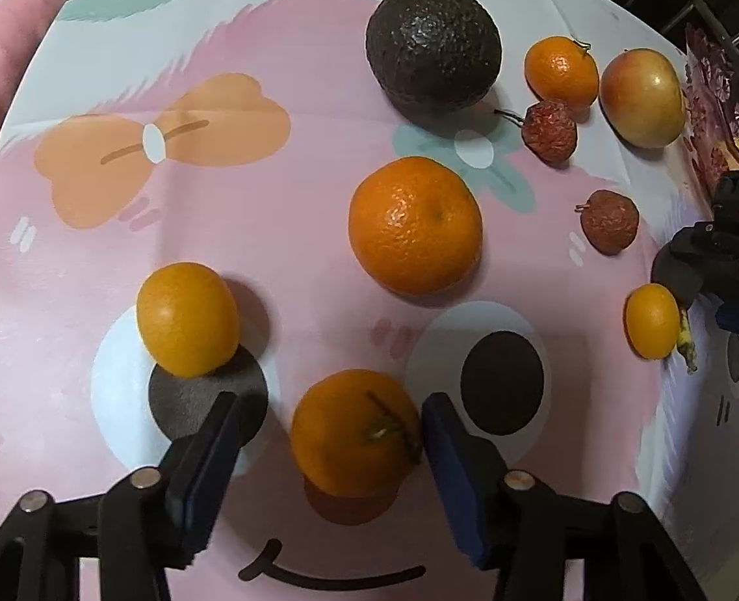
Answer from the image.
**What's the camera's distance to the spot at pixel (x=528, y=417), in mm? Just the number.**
154

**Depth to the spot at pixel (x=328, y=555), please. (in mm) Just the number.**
123

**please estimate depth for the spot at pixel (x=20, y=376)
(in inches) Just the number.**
4.1

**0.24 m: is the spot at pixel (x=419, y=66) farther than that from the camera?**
no

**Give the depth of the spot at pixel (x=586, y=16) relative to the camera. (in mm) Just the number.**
250

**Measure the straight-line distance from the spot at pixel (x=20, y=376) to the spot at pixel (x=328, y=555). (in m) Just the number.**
0.134

